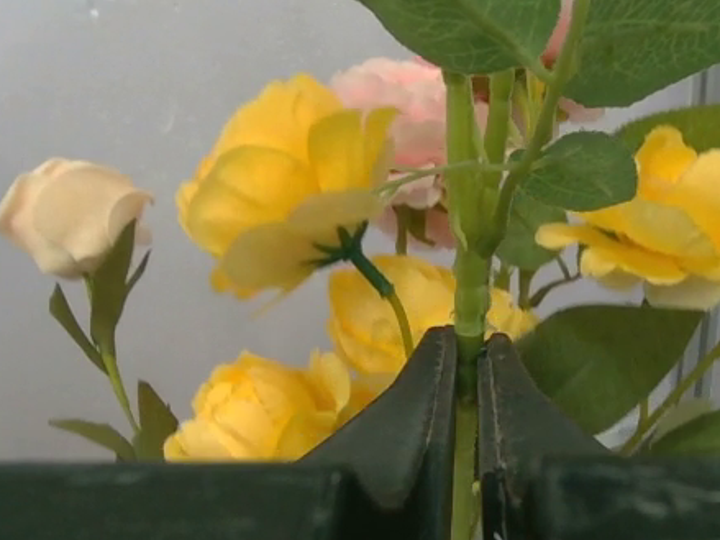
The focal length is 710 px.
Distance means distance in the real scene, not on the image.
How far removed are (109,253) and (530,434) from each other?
185mm

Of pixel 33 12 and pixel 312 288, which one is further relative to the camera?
pixel 312 288

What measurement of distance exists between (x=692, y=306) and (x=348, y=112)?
97 mm

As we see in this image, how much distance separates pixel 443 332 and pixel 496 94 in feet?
0.167

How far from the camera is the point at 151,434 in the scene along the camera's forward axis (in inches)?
9.04

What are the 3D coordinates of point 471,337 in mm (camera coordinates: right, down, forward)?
(21, 13, 133)

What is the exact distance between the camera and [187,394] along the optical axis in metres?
0.605

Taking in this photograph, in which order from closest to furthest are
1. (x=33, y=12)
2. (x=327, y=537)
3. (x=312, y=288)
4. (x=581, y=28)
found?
(x=327, y=537) → (x=581, y=28) → (x=33, y=12) → (x=312, y=288)

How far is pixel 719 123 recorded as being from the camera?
0.641ft

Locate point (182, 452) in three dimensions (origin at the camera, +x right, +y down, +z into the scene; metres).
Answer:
(-0.047, 0.049, 0.203)

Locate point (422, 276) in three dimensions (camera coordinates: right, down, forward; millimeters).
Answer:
(16, 2, 178)

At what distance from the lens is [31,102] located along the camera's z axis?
0.494 metres

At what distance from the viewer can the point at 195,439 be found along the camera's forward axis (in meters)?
0.200

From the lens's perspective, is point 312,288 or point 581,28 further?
point 312,288

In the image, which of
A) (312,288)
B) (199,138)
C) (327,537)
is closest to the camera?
(327,537)

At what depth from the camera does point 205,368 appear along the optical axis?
1.963 ft

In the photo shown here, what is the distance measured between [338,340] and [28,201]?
0.111 m

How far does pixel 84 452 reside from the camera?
609mm

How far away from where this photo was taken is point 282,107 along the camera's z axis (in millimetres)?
159

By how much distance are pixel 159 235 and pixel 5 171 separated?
0.338 feet

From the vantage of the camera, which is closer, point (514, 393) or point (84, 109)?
point (514, 393)

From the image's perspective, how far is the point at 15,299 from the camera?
54.7cm

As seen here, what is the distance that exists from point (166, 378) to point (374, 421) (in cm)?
52.6
